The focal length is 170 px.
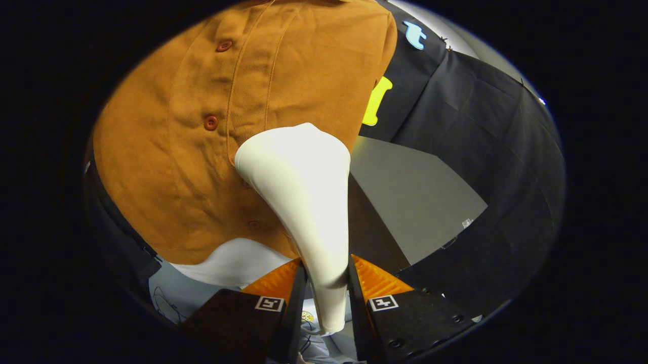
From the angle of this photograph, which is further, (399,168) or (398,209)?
(399,168)

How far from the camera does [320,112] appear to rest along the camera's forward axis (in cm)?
15.4

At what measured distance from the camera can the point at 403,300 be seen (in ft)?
0.198

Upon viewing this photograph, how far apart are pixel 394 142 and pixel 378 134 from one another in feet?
0.711

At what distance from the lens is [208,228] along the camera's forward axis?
168mm

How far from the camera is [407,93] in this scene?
2.353 ft

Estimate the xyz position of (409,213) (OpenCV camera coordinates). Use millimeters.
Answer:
(113, 38, 206)

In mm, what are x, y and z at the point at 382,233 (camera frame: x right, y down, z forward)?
(65, 60, 180)

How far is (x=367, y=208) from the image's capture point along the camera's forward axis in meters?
0.208

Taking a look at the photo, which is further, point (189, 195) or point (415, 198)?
point (415, 198)

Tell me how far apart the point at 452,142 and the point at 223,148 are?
43.91 inches

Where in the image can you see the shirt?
(202,126)

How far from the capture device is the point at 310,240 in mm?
113

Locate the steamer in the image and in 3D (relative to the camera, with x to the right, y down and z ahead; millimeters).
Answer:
[304,202], at (-16, 11, 117)

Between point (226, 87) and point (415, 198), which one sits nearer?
point (226, 87)

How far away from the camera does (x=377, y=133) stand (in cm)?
88.7

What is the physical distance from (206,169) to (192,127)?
0.053 m

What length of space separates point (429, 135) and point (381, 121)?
359 millimetres

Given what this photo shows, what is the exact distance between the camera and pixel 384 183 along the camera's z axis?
0.812 ft
